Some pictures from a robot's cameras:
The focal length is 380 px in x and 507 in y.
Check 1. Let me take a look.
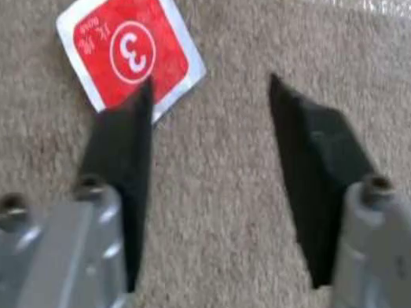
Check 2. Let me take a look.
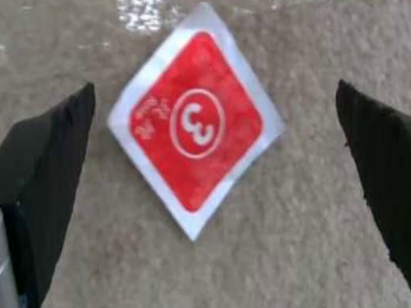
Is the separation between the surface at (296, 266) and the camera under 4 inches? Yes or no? No
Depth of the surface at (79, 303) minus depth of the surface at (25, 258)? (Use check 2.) 2.9 inches
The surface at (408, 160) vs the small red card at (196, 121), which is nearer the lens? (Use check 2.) The surface at (408, 160)
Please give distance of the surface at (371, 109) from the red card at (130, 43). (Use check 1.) 6.6 inches
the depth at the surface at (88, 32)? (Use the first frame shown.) 6.7 inches
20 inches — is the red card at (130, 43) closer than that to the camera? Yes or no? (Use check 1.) Yes
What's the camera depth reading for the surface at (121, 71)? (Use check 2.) 5.9 inches
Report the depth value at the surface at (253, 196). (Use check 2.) 6.9 inches
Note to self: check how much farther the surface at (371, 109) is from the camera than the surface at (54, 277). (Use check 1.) 7.6 inches
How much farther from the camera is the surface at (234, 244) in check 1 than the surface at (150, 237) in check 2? 1.8 inches
